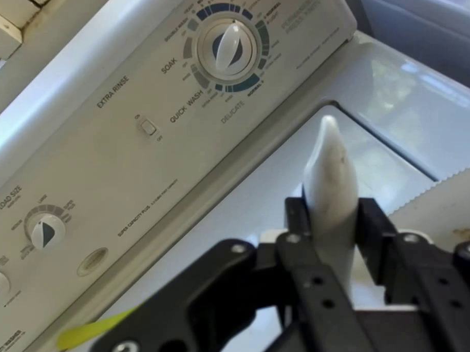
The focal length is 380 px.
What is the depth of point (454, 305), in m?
0.088
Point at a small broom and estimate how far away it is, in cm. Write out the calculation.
Location: (332, 186)
Endpoints: (307, 206), (357, 204)
Size in the image = sqrt((357 - 307)^2 + (206 - 204)^2) = 50 px
Real size: about 2.1 cm
Distance from the camera = focal length * real size / size in the image = 380 * 2.1 / 50 = 16.0 cm
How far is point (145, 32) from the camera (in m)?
0.386
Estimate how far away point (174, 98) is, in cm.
41.0
